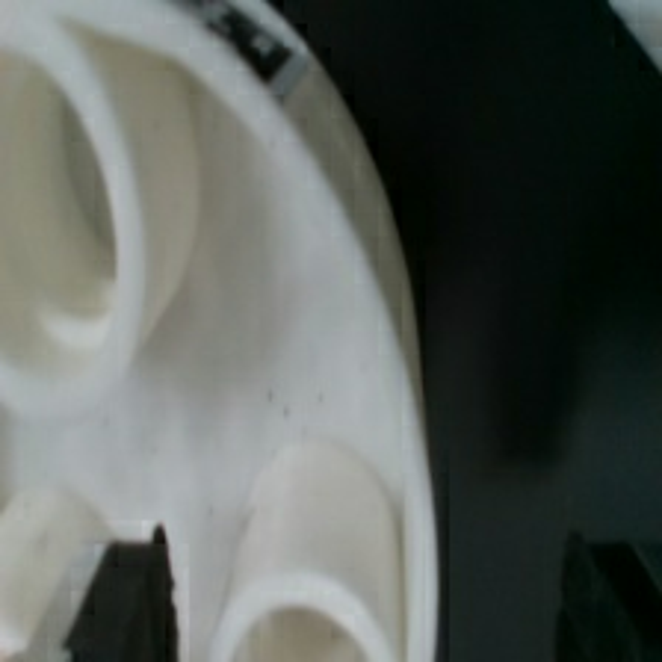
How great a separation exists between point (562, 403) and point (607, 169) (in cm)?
2.6

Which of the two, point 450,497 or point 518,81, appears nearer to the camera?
point 518,81

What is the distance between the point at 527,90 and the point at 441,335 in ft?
0.095

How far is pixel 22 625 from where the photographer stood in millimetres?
79

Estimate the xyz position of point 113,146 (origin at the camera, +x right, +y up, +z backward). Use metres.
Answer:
(-0.028, 0.013, -0.060)

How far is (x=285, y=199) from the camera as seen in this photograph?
0.263 ft

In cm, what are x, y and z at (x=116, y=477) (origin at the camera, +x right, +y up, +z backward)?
(-4.5, -1.7, -9.6)

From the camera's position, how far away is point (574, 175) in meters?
0.082

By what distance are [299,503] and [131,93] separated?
0.046m

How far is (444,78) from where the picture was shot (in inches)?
3.15

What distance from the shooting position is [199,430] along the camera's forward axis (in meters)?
0.091

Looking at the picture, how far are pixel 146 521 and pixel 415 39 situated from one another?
7.5 cm

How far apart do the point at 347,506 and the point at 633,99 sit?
6.2 centimetres

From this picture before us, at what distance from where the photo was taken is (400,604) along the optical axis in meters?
0.078

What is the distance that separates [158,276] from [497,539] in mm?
75

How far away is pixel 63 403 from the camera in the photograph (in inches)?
2.77

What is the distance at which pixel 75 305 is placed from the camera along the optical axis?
79 millimetres

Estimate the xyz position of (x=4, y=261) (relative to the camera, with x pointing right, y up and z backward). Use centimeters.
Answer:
(-5.4, 0.6, -7.6)

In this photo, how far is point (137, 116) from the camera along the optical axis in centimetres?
6.3

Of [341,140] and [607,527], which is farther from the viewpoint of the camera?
[607,527]
